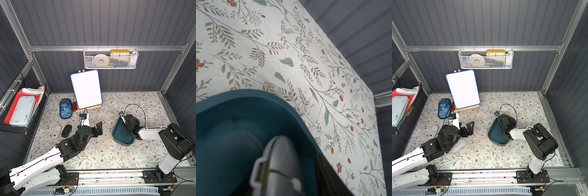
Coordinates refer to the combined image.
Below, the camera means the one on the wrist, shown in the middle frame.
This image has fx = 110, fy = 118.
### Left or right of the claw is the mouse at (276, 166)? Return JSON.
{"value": "left"}

